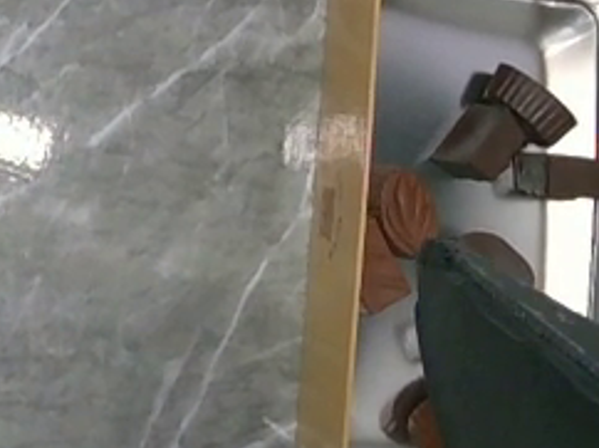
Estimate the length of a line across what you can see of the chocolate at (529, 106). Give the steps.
Physical size ≈ 3.4 cm
Endpoints: (493, 75), (563, 135)
Size in pixels = √((563 - 493)² + (135 - 75)²) = 92 px
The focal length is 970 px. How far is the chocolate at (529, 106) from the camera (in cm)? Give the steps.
Distance from the camera = focal length × physical size / size in pixels = 970 × 3.4 / 92 = 35.8 cm
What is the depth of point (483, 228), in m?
0.376
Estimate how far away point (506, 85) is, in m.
0.360
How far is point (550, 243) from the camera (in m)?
0.380
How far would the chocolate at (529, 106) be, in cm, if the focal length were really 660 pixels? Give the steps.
Distance from the camera = focal length × physical size / size in pixels = 660 × 3.4 / 92 = 24.4 cm
